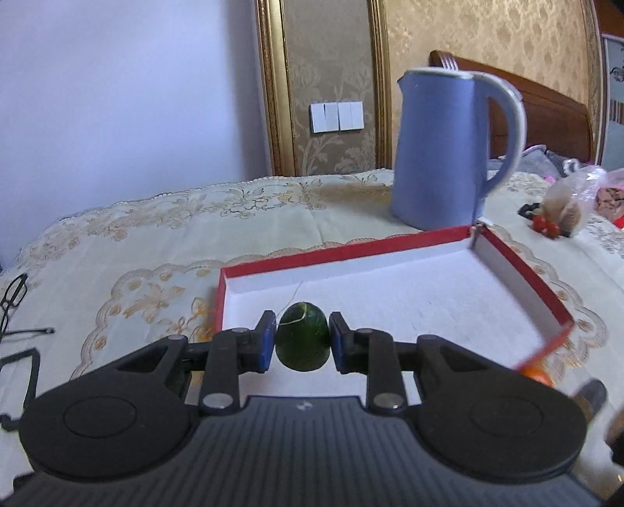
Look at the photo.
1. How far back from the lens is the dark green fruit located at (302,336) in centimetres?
Approximately 12.9 cm.
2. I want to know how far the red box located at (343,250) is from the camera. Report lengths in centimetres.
Approximately 30.9 cm.
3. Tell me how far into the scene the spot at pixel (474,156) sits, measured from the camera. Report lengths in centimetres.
Approximately 33.0 cm.
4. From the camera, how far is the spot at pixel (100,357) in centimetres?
Approximately 22.7 cm.
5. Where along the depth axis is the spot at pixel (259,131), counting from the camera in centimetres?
Approximately 86.2 cm.
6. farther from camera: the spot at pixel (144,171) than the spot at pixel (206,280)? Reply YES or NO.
YES.
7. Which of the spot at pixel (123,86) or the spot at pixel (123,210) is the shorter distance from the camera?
The spot at pixel (123,210).
